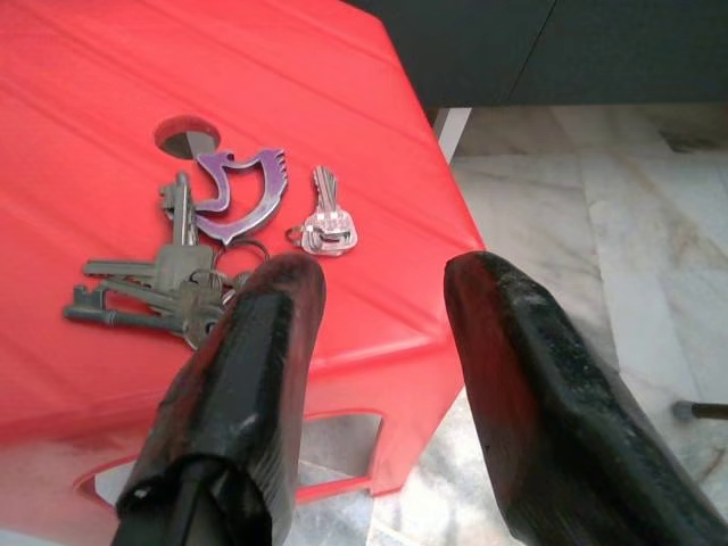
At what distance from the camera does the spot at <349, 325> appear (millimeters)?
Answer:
That's 167 mm.
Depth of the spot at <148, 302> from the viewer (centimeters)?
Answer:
16.0 cm, roughly.
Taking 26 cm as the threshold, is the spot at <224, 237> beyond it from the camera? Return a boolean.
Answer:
false
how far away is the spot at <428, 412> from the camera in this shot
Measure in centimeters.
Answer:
The depth is 26.3 cm.
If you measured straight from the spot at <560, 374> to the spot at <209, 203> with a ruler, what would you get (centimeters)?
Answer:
Roughly 15.9 cm in a straight line.
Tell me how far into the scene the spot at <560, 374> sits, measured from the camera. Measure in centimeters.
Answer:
Maybe 5.7 cm.
